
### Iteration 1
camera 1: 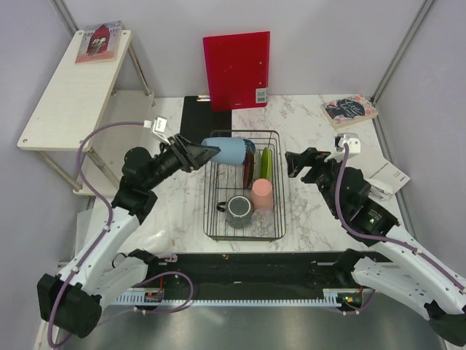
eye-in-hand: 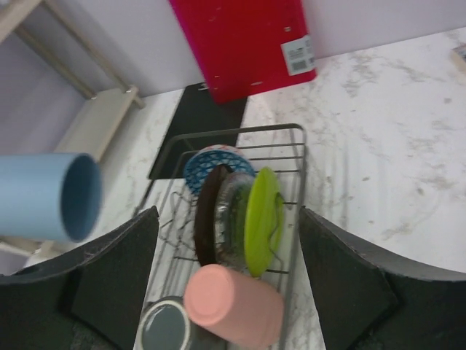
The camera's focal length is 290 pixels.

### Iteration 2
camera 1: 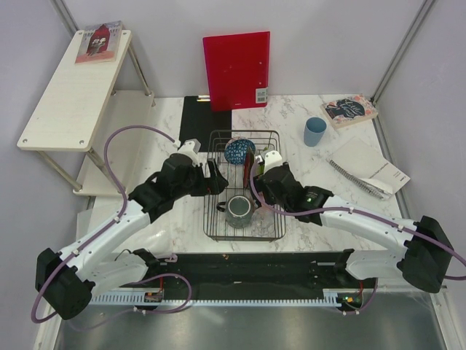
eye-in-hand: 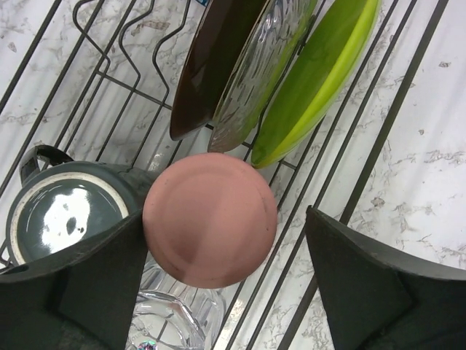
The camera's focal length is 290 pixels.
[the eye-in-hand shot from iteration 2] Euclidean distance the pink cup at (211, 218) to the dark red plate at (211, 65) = 79mm
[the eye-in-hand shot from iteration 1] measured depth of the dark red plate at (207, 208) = 357mm
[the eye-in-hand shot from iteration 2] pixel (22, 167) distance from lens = 190mm
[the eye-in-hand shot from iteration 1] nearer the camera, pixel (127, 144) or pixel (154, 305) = pixel (154, 305)
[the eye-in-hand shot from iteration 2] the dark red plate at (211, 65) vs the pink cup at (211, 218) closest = the pink cup
